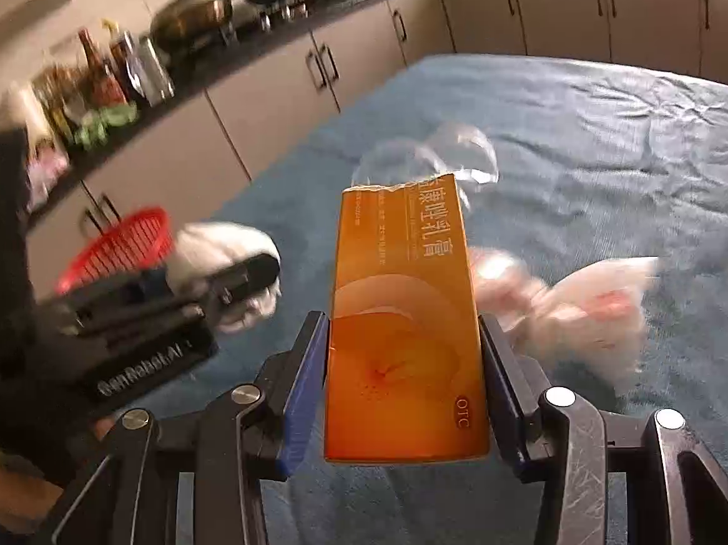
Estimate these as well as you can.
Question: Find the true width of the orange carton. (in inches) Reply in plain English.
Answer: Looks like 1.8 in.

Question: Along the viewing direction, how far away is the basket seen at [140, 239] (inches)? Reply in plain English.
Answer: Around 17.1 in.

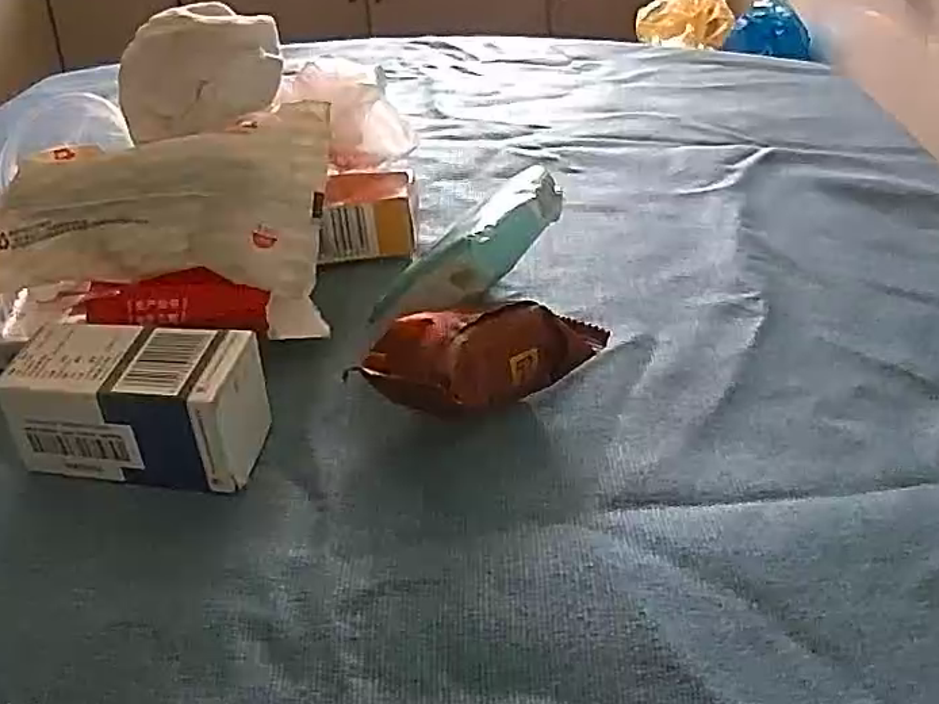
Question: Find the true width of the brown snack wrapper. (in inches) Reply in plain English.
Answer: Looks like 1.2 in.

Question: Along the viewing direction, how far away is the brown snack wrapper (inches)? Reply in plain English.
Answer: Around 9.1 in.

